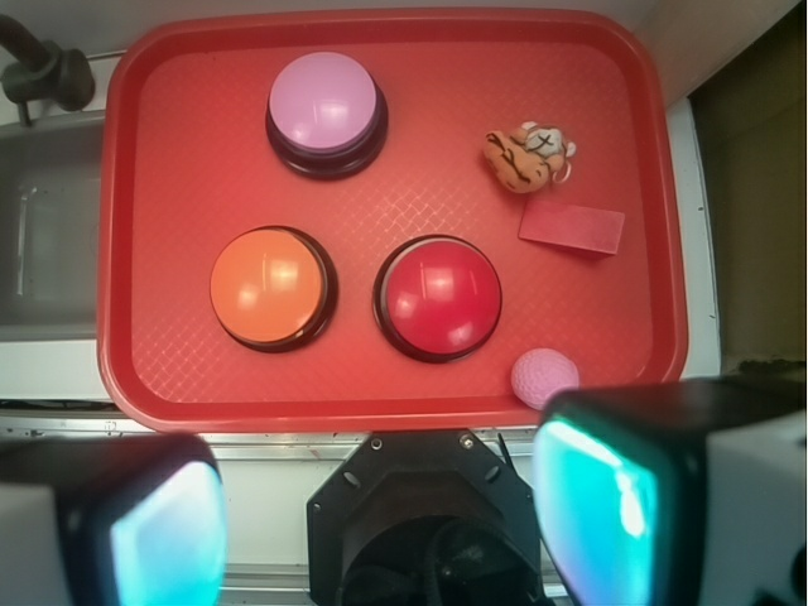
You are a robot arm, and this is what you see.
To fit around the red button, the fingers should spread 83mm.
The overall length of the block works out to 73mm.
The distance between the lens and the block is 302mm.
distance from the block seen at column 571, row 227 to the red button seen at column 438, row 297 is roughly 119mm
